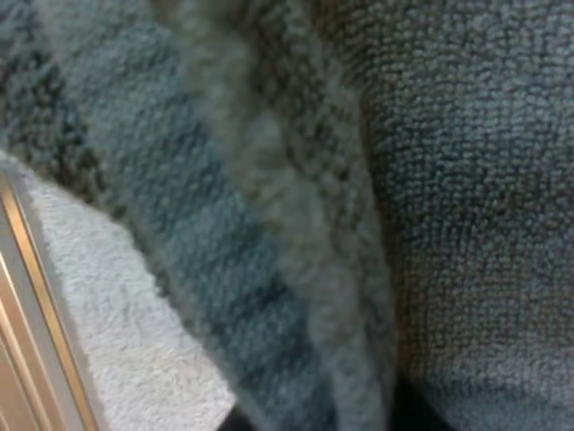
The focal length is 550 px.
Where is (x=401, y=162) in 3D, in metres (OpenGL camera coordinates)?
(0.019, 0.012, -0.103)

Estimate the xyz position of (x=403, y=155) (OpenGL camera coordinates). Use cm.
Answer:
(2.0, 1.3, -10.3)

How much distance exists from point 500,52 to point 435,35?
0.041ft

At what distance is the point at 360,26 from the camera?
0.095m

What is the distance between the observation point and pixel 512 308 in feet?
0.354

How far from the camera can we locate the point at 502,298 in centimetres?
10.8

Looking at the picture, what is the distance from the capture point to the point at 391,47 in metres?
0.096

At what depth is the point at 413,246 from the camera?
0.108 meters

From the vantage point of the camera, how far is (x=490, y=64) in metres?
0.098

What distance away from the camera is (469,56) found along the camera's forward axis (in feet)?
0.320

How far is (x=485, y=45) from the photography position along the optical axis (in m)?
0.097

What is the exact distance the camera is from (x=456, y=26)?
95 mm

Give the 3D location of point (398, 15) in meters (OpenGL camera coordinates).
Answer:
(0.017, 0.036, -0.094)
